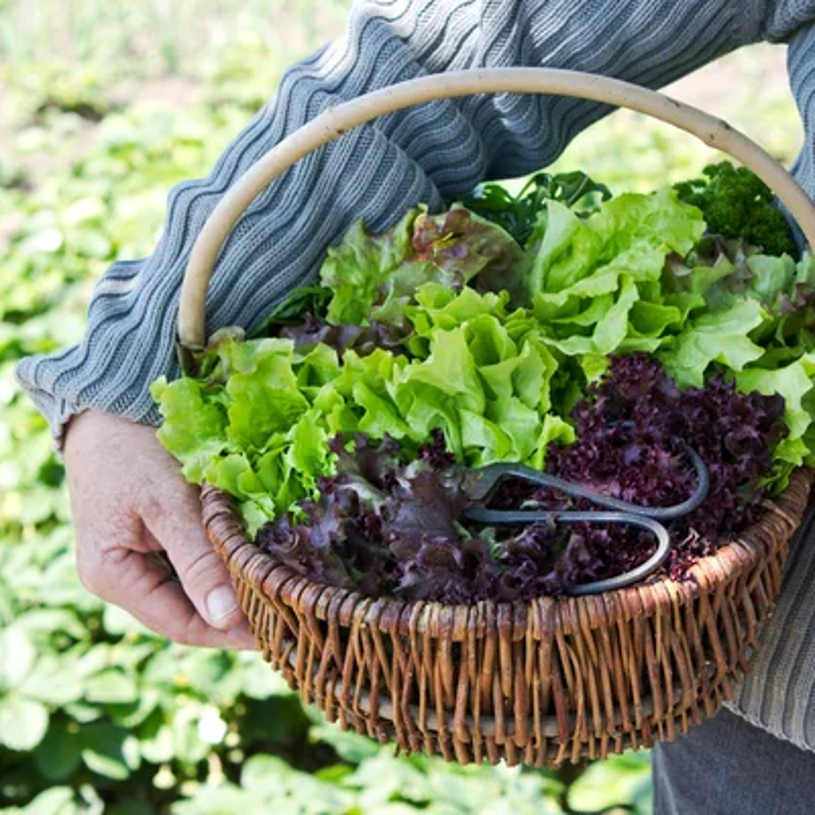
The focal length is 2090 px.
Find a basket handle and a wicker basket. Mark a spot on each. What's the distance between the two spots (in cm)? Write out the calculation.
Basket handle: pixel (510, 86), depth ≈ 112.4 cm
Wicker basket: pixel (534, 644), depth ≈ 108.2 cm
Gap in the image plane ≈ 29.5 cm
Depth gap = 112.4 − 108.2 = 4.2 cm
Straight-line distance = √(gap in the image plane² + depth gap²) = √(29.5² + 4.2²) = 29.8 cm
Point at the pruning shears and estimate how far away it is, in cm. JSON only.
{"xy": [614, 512], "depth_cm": 110.5}
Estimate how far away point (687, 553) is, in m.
1.095
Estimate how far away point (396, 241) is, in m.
1.263
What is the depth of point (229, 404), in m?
1.224
